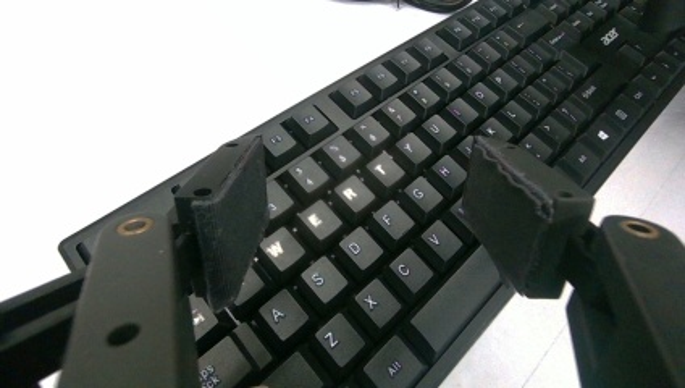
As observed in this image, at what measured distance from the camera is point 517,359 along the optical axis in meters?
0.143

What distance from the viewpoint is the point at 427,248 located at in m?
0.142

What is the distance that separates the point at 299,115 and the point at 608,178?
175 millimetres

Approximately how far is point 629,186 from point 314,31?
20.8 centimetres

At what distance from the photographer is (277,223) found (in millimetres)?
139

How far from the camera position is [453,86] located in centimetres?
18.3

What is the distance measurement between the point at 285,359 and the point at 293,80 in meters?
0.148

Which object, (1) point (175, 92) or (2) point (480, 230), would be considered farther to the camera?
(1) point (175, 92)

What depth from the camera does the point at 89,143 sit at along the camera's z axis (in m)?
0.165

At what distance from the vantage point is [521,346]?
14.6 cm

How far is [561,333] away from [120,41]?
10.72 inches

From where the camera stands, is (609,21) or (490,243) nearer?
(490,243)

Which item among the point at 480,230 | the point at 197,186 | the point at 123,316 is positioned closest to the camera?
the point at 123,316

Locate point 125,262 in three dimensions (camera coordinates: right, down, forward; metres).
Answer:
(-0.040, 0.013, 0.064)

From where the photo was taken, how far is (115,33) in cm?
20.2

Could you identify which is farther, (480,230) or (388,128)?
(388,128)

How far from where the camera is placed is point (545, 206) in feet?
0.251

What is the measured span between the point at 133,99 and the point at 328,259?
0.136 m

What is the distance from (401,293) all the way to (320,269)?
0.033 metres

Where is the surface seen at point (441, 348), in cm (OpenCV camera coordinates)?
(3.7, 5.6, 12.6)

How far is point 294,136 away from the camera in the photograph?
0.161m

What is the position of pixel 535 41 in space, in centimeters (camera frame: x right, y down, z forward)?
(12.3, -9.6, 21.9)

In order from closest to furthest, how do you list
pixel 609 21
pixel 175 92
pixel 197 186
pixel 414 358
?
pixel 197 186 → pixel 414 358 → pixel 175 92 → pixel 609 21
